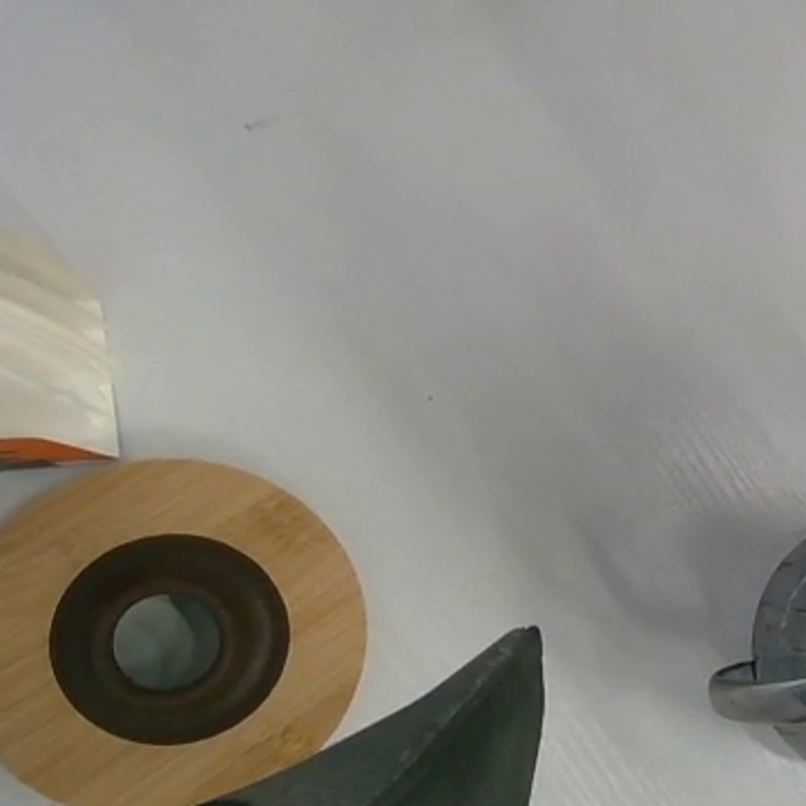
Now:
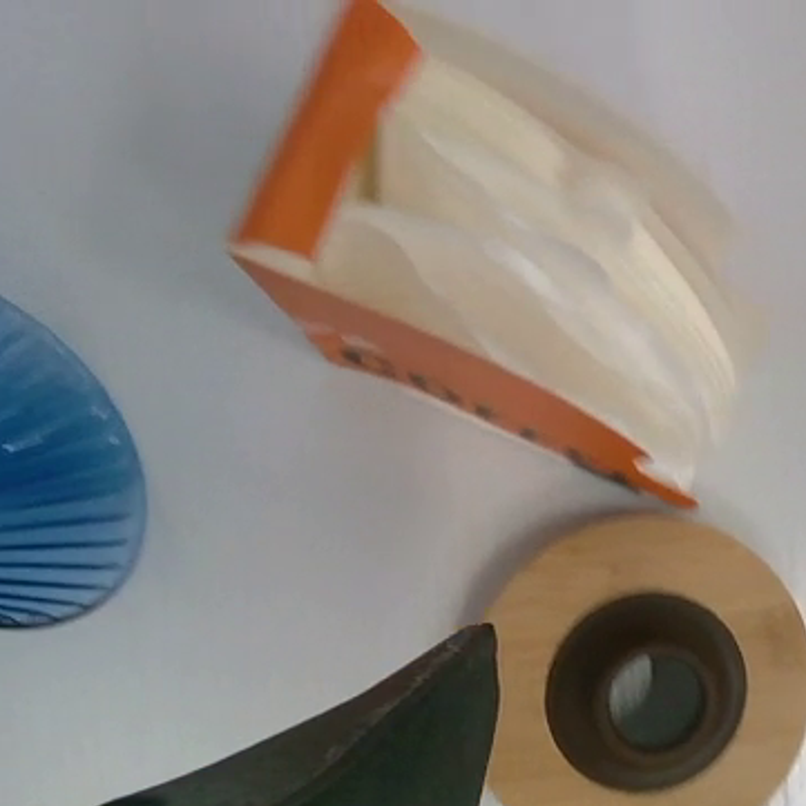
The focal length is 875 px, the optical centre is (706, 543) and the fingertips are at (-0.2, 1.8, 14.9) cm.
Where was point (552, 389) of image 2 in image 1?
out of view
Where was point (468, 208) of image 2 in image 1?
out of view
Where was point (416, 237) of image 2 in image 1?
out of view
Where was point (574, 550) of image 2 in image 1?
[6, 548]
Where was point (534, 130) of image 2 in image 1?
out of view
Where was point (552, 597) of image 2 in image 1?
[11, 602]
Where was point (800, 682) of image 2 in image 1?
[327, 552]
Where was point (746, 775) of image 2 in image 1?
[325, 663]
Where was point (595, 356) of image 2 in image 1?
out of view
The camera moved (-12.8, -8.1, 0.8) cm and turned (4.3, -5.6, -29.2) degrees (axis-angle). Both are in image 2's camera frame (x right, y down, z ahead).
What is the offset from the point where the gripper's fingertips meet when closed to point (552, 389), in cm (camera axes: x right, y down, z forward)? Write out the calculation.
In image 1: out of view, so can't triangulate
Depth by eye ≈ 22.1 cm
Right of the camera = (x − centre x) × depth ÷ focal length = (552 − 706) × 22.1 ÷ 875 = -3.9 cm
Down from the camera = (y − centre y) × depth ÷ focal length = (389 − 543) × 22.1 ÷ 875 = -3.9 cm
From the fingertips = (right, down, depth) − fingertips = (-3.9, -3.9, 22.1) − (-0.2, 1.8, 14.9) = (-3.7, -5.7, 7.2) cm
Between the fingers? no
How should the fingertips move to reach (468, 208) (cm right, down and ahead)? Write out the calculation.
In image 1: out of view, so can't triangulate
Depth by eye ≈ 18.4 cm
Right of the camera = (x − centre x) × depth ÷ focal length = (468 − 706) × 18.4 ÷ 875 = -5.0 cm
Down from the camera = (y − centre y) × depth ÷ focal length = (208 − 543) × 18.4 ÷ 875 = -7.0 cm
From the fingertips = (right, down, depth) − fingertips = (-5.0, -7.0, 18.4) − (-0.2, 1.8, 14.9) = (-4.8, -8.8, 3.5) cm
Between the fingers? no
